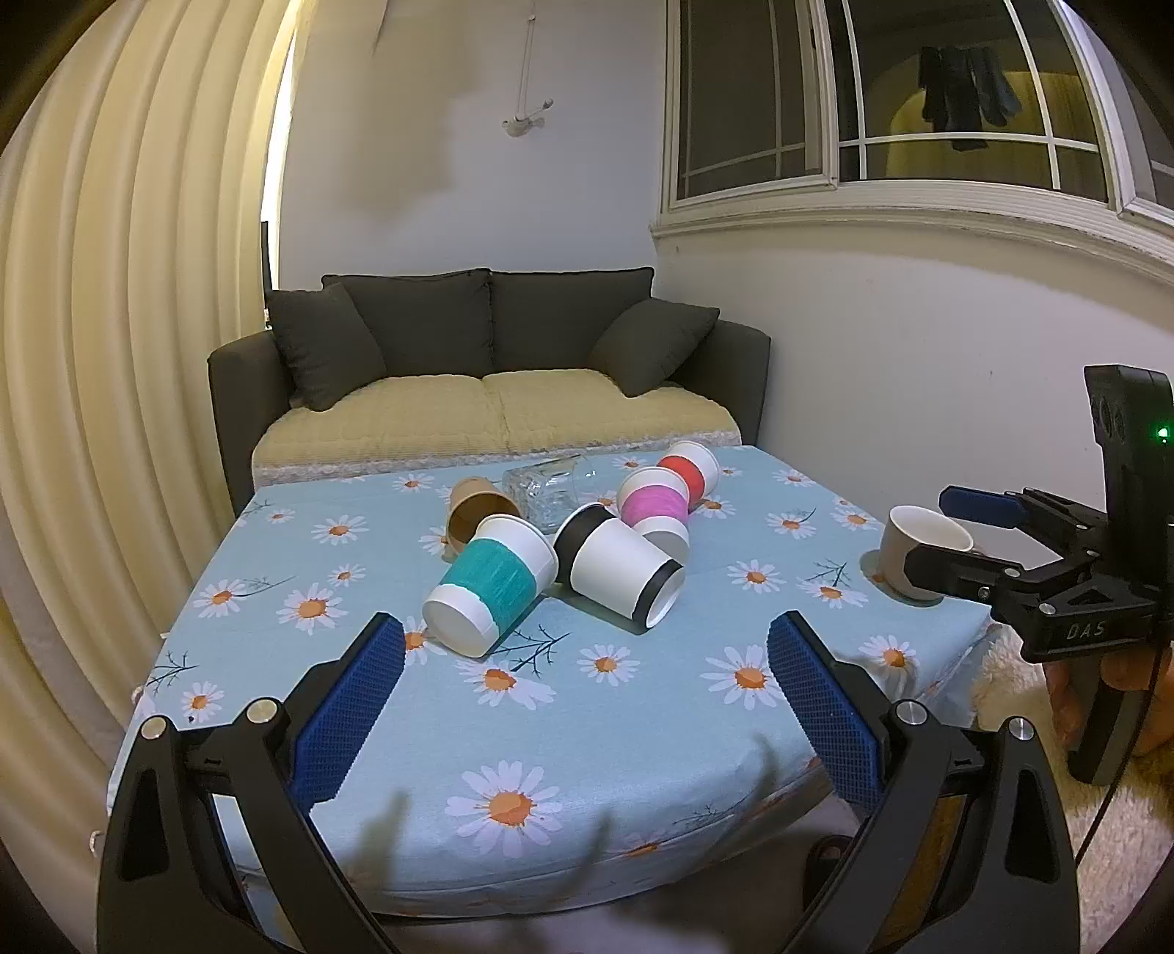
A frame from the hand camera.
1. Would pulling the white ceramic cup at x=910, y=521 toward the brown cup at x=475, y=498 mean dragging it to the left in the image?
yes
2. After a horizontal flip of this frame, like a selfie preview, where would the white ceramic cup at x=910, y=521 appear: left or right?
left
